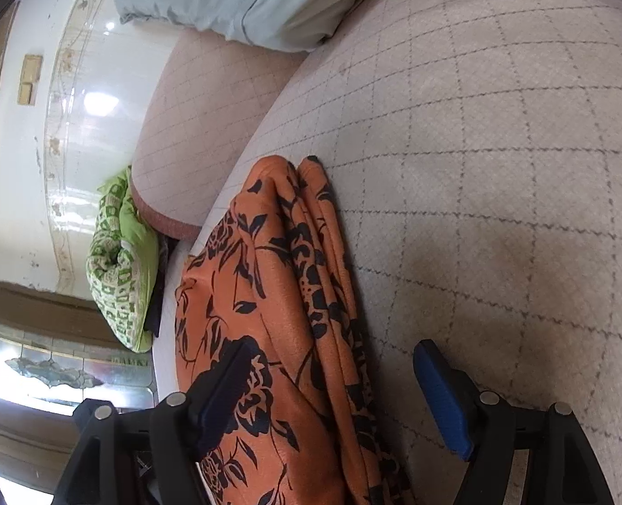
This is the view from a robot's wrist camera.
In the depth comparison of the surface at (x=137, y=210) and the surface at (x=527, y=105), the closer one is the surface at (x=527, y=105).
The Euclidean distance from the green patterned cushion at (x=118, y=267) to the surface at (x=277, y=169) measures 21 in.
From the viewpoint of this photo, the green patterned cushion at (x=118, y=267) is 20 in away.
